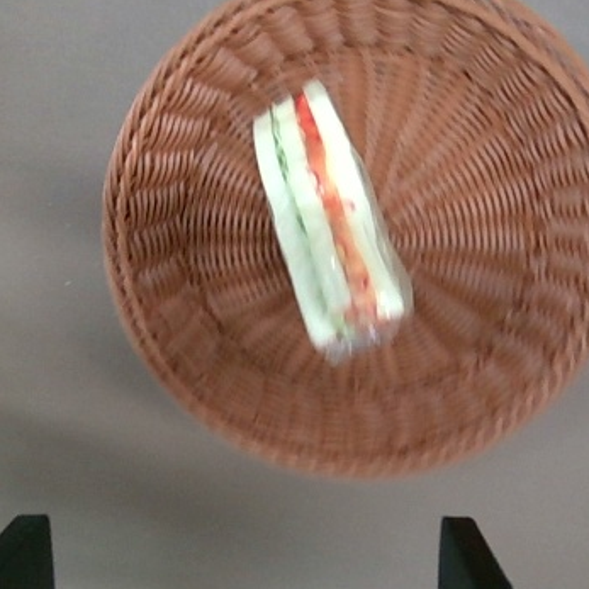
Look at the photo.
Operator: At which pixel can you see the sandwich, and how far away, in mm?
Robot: [330, 221], 324 millimetres
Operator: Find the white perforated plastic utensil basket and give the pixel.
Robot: This photo doesn't show any white perforated plastic utensil basket.
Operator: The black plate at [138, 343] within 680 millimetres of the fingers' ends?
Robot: There isn't a black plate in this view.
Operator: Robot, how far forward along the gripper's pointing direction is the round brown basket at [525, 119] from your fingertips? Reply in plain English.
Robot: About 236 millimetres, forward only.
